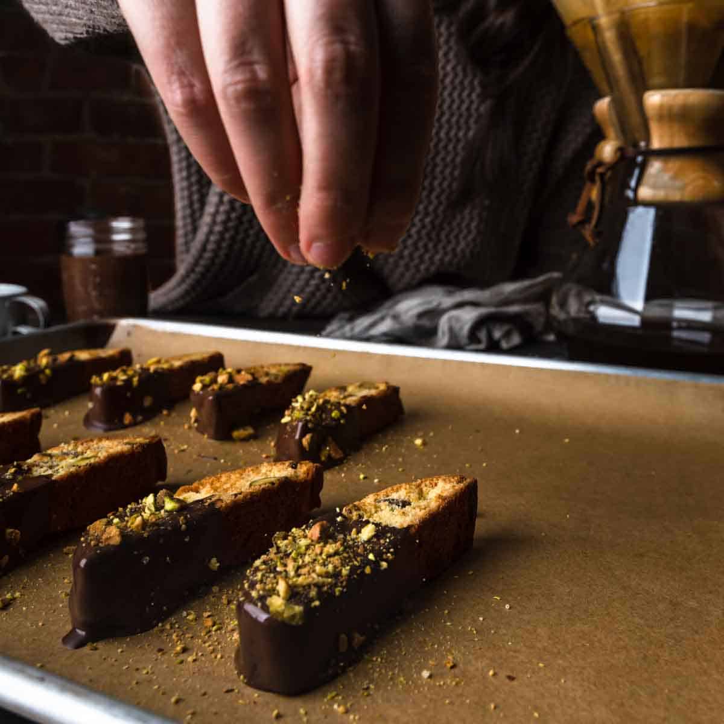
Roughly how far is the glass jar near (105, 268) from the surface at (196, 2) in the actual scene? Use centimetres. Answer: I'd say 71.5 centimetres.
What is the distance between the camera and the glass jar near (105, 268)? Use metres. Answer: Its depth is about 1.233 metres.
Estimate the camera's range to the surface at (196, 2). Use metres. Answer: I'd estimate 0.543 metres.
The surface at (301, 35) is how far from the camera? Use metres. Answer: That's 0.527 metres.
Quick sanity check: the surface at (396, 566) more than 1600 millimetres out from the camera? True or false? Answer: False
